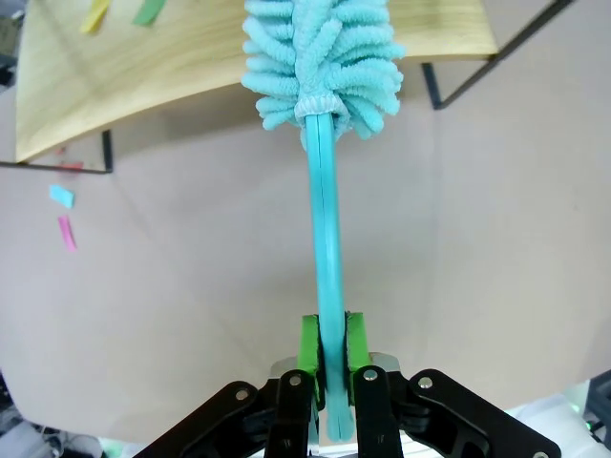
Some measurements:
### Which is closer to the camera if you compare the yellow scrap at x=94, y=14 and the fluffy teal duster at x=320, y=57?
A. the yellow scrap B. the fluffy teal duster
B.

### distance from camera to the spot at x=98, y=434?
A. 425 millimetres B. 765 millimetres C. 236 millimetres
A.

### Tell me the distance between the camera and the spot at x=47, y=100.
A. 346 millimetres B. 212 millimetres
B.

